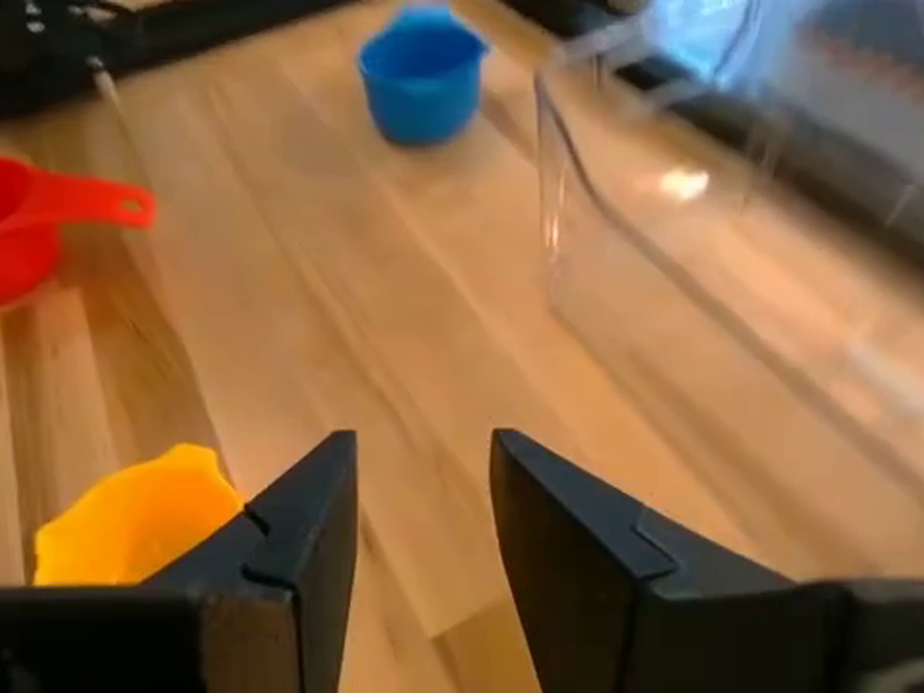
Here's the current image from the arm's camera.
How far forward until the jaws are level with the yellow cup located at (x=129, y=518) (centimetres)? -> That'd be 8.9 cm.
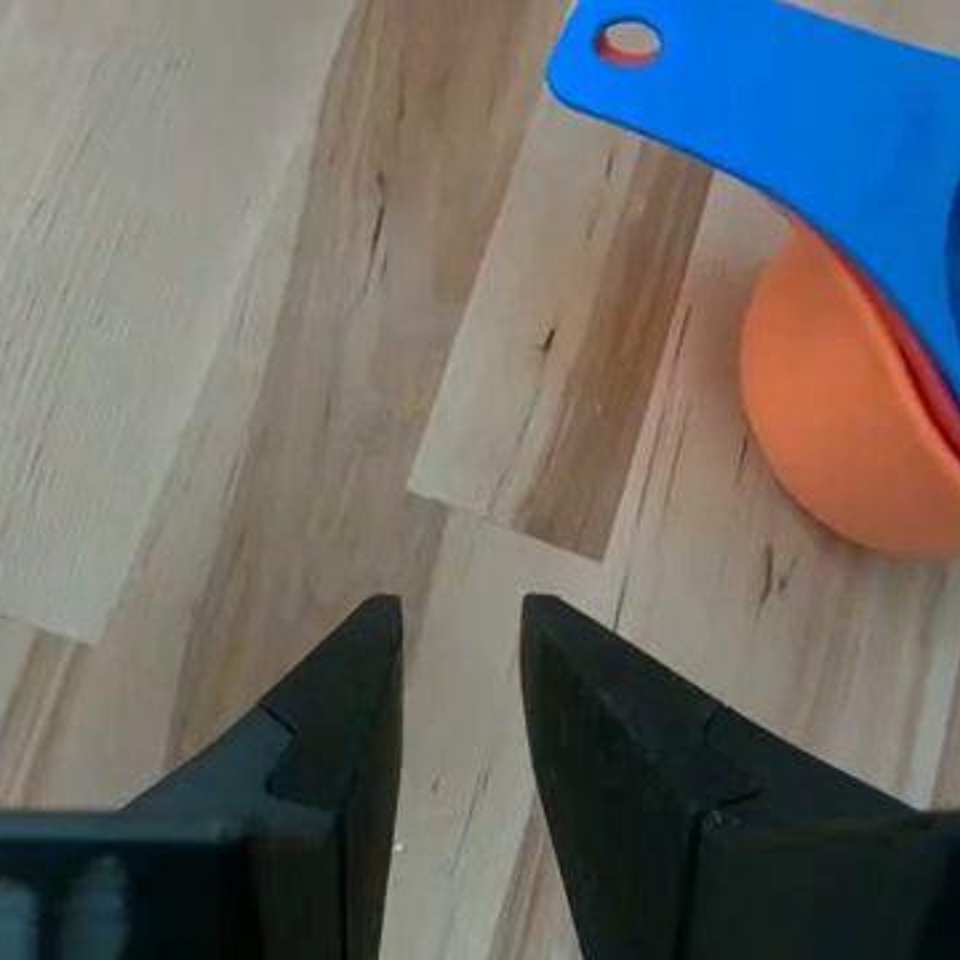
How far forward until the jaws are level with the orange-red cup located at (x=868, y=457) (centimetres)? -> That'd be 4.9 cm.
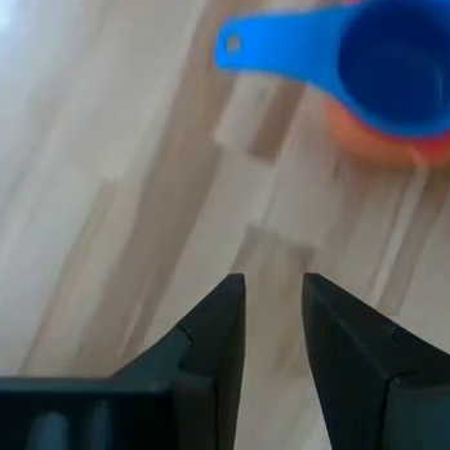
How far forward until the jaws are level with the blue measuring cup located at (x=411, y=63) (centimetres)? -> That'd be 15.9 cm.
